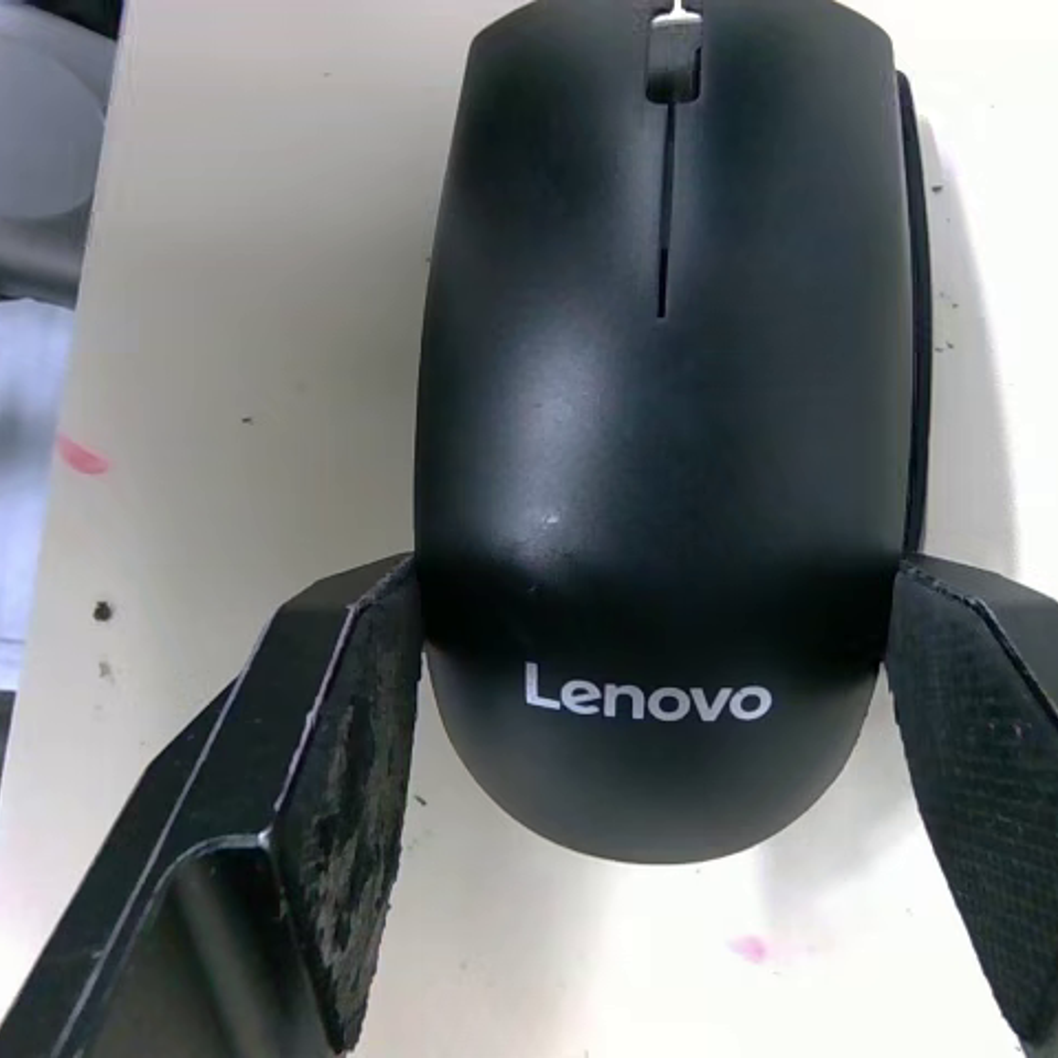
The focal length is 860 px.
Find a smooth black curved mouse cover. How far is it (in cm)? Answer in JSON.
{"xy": [662, 446], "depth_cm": 9.3}
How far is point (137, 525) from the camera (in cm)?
13.9
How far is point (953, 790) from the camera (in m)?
0.082
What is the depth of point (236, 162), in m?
0.139
